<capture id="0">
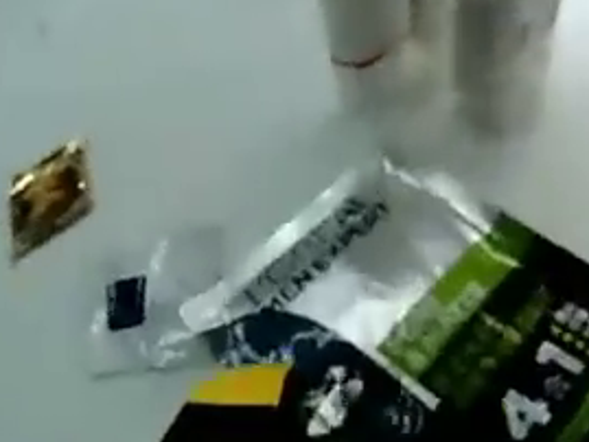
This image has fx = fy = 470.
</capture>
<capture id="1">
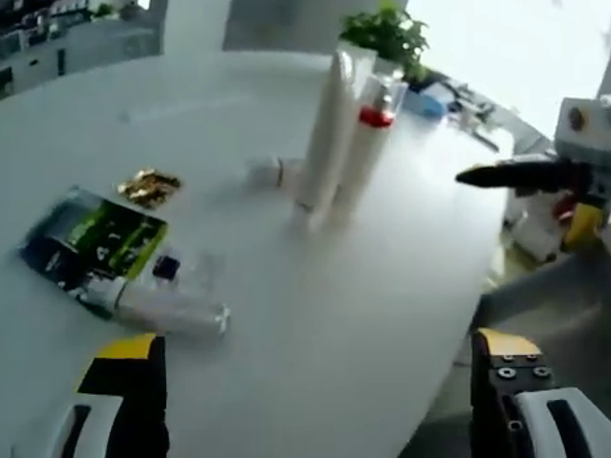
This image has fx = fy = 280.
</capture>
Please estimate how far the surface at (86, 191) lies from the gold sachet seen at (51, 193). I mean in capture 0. Straight line: 29 millimetres.
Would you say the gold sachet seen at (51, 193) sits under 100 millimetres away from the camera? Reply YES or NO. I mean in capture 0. NO
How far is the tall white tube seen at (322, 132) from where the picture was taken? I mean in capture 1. About 216 millimetres.
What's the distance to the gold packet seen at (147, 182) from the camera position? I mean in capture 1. 292 millimetres or so.
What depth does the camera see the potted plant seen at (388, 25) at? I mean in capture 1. I'd estimate 767 millimetres.
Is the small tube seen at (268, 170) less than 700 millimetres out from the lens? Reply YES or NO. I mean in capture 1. YES
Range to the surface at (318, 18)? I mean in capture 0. It's about 285 millimetres away.
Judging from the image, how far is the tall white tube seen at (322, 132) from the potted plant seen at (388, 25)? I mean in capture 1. 888 millimetres or so.
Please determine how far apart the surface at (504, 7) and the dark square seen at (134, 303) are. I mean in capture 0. My estimate is 185 millimetres.
